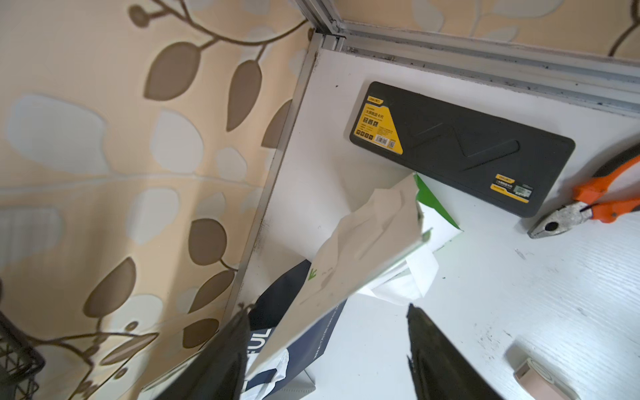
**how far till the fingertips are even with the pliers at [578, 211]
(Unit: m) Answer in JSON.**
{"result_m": 0.147}

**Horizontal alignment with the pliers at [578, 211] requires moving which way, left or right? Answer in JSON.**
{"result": "right"}

